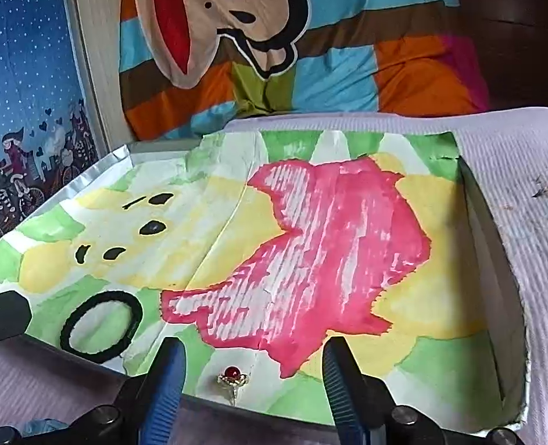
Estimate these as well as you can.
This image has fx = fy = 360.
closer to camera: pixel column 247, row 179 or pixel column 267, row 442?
The nearer one is pixel column 267, row 442.
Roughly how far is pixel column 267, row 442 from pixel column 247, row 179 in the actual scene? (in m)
About 0.227 m apart.
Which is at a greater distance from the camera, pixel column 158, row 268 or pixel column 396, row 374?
I'd go with pixel column 158, row 268.
